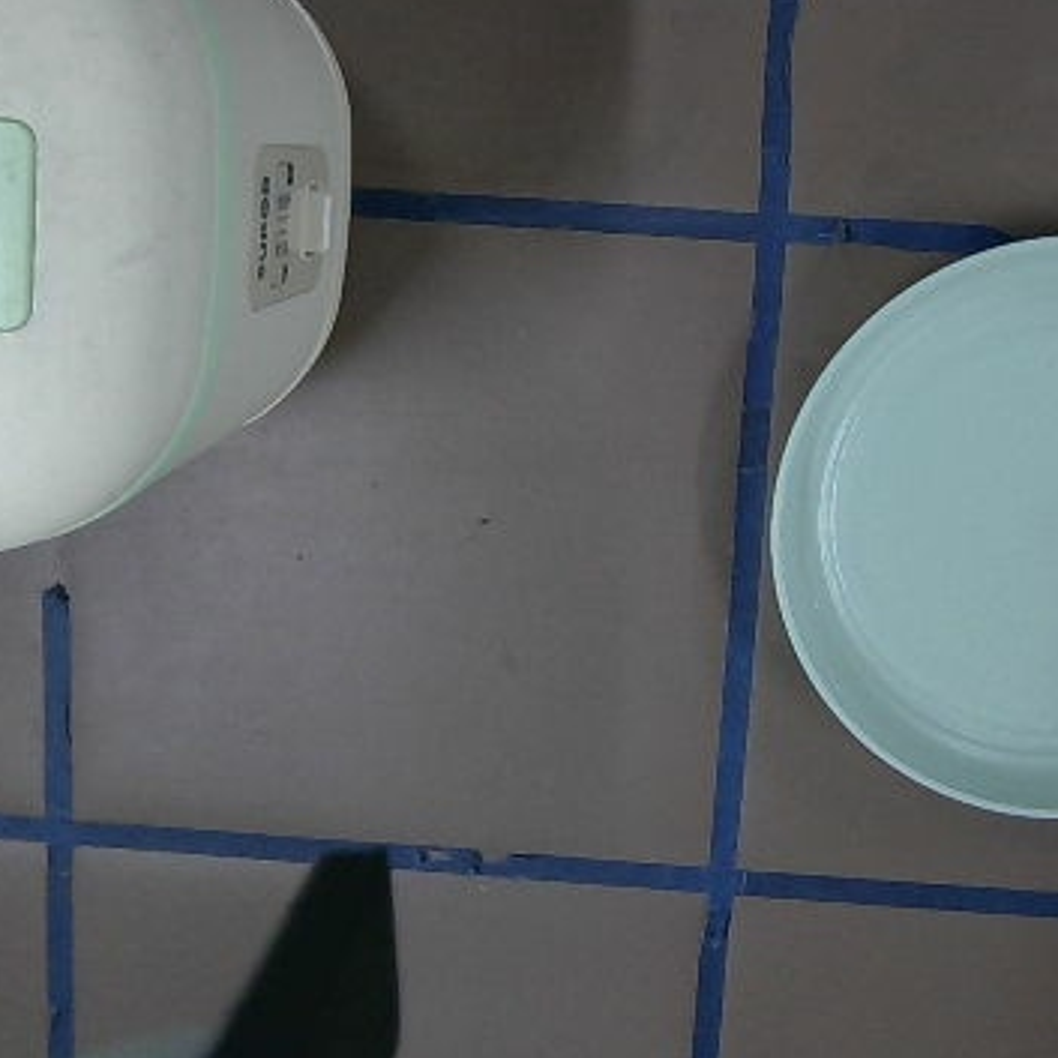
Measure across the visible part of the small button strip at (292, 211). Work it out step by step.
Physical size ≈ 4.2 cm
Edge pixels: (288, 296), (296, 147)
Size in the image = √((296 − 288)² + (296 − 147)²) = 149 px
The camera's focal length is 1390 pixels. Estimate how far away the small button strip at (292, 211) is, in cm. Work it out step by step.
Distance = focal length × physical size / size in the image = 1390 × 4.2 / 149 = 39.2 cm
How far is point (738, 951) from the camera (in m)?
0.520
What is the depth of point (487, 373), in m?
0.489
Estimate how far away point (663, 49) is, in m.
0.470
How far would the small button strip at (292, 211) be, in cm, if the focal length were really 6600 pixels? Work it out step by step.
Distance = focal length × physical size / size in the image = 6600 × 4.2 / 149 = 186.0 cm
